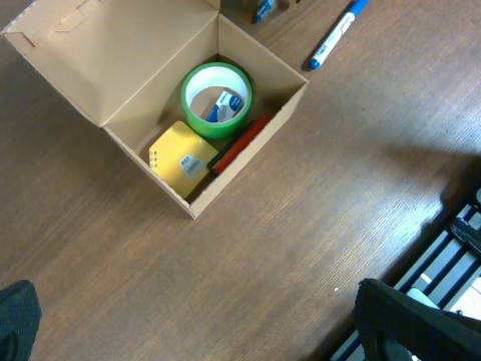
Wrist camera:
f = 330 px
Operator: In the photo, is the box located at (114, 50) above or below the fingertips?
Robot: above
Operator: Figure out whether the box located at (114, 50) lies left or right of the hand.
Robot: left
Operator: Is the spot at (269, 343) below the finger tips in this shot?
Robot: yes
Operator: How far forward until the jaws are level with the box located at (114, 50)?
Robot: 330 mm
